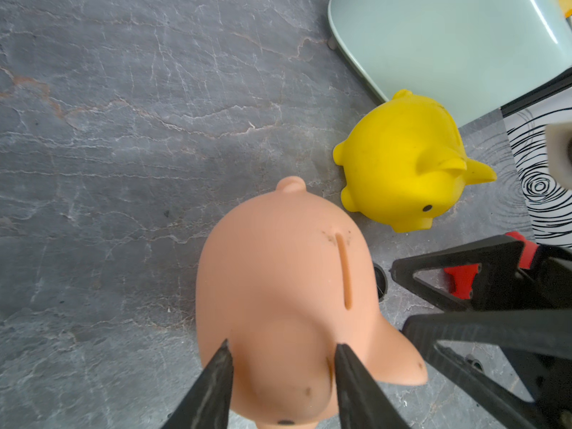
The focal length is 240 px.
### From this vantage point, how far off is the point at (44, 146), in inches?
5.6 in.

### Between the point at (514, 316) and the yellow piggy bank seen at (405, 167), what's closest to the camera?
The point at (514, 316).

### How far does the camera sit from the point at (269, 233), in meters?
0.104 m.

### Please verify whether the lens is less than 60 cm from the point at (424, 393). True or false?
True.

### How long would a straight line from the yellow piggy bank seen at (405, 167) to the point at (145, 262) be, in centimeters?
20.4 cm.

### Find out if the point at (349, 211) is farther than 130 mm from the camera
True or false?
True.

